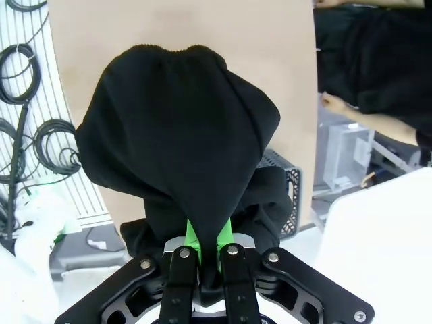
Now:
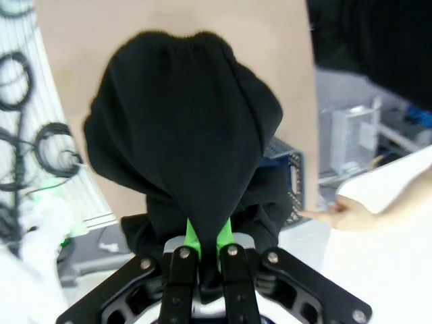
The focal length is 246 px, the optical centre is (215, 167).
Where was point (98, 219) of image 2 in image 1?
[93, 218]
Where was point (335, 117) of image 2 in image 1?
[331, 132]
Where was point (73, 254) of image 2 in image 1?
[61, 248]
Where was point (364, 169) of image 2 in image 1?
[356, 185]
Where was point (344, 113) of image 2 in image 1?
[340, 129]
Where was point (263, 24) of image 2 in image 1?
[274, 42]
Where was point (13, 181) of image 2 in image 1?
[11, 174]
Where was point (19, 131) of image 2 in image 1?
[22, 125]
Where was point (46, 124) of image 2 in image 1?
[50, 120]
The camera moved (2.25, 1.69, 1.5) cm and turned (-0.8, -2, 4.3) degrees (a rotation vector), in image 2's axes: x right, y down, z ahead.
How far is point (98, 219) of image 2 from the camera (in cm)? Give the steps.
In image 1: (93, 218)
Lens distortion: too large to triangulate
Estimated depth: about 77.7 cm
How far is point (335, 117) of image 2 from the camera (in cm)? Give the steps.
In image 1: (331, 132)
Lens distortion: too large to triangulate
Estimated depth: about 165.3 cm
